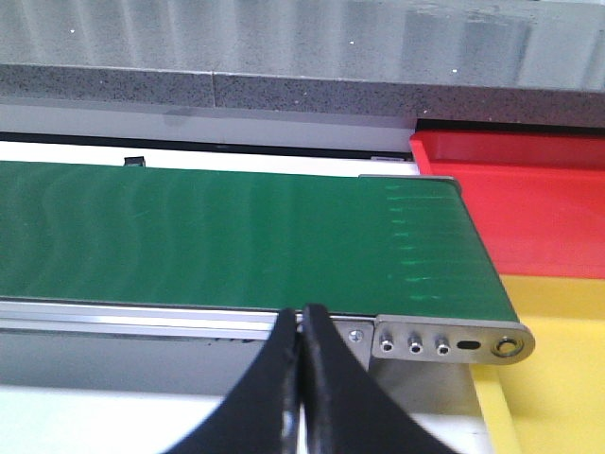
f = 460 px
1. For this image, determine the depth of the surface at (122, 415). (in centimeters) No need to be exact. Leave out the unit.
27
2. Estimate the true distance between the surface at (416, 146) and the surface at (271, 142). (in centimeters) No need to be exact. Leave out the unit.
17
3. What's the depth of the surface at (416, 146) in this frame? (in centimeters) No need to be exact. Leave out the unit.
51
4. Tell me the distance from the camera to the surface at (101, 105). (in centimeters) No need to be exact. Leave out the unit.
54
